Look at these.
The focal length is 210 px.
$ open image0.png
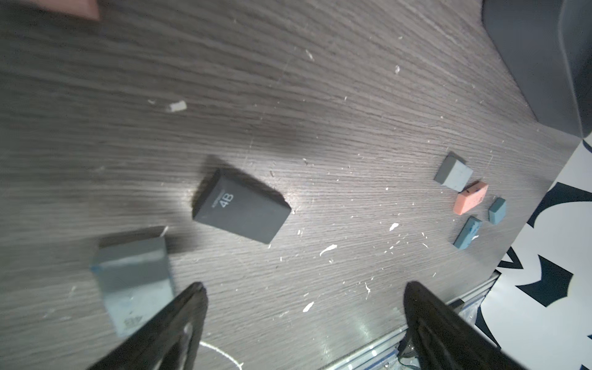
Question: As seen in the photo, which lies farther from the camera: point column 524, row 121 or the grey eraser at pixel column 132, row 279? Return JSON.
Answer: {"estimate": "point column 524, row 121"}

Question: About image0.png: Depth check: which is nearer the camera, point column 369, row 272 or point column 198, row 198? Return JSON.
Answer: {"estimate": "point column 198, row 198"}

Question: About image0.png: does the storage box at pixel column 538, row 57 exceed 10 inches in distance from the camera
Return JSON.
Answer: {"estimate": false}

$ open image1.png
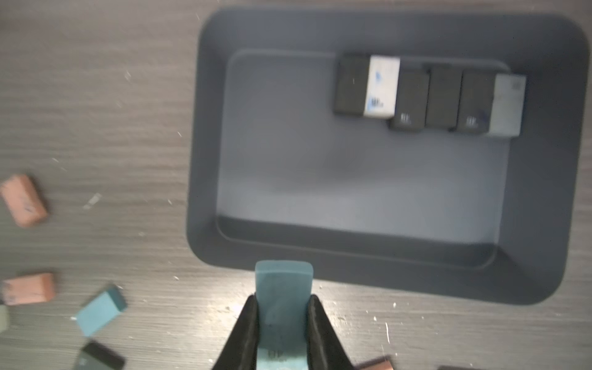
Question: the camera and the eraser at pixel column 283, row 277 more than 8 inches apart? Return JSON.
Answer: {"estimate": false}

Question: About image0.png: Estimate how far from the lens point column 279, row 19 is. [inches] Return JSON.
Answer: {"estimate_in": 3.4}

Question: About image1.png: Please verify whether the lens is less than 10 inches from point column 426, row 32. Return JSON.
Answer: {"estimate": true}

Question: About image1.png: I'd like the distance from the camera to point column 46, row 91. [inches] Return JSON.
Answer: {"estimate_in": 8.4}

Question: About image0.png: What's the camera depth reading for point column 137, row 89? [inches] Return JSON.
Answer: {"estimate_in": 2.9}

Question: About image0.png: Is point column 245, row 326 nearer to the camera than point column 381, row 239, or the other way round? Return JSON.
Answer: {"estimate": "point column 245, row 326"}

